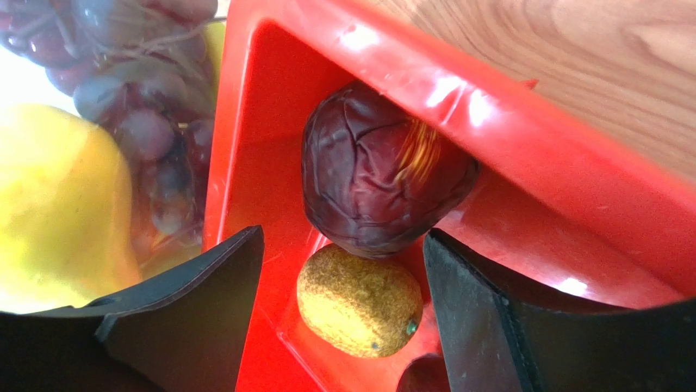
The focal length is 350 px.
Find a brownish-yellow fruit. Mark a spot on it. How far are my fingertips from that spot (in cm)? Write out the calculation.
Where the fingertips would meet: pixel (342, 235), depth ≈ 14.9 cm
Brownish-yellow fruit: pixel (359, 293), depth ≈ 15.6 cm
Forward = object depth − fingertip depth = 15.6 − 14.9 = 0.7 cm
Right of the fingertips ≈ 0.8 cm
Down from the fingertips ≈ 2.6 cm
Distance = √(forward² + right² + down²) = √(0.7² + 0.8² + 2.6²) = 2.8 cm
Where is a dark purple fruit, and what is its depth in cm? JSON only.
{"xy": [387, 173], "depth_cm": 10.4}
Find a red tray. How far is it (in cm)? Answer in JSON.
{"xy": [533, 225], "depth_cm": 13.8}
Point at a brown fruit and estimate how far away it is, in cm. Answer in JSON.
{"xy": [424, 377], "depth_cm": 16.6}
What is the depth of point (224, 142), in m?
0.125
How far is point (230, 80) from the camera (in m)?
0.112
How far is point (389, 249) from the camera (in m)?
0.124
